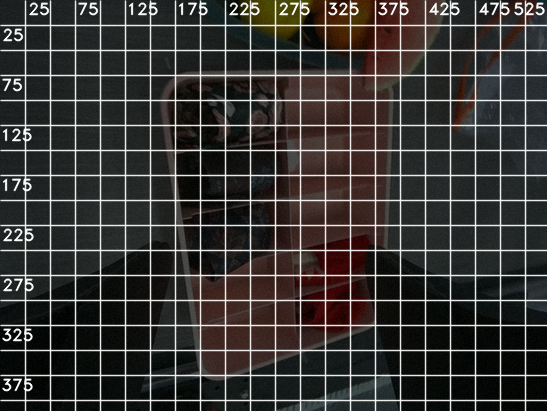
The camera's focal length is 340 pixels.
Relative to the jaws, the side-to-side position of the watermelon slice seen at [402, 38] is 4.9 inches to the right.
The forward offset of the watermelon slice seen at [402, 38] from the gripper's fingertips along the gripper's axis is 9.3 inches.
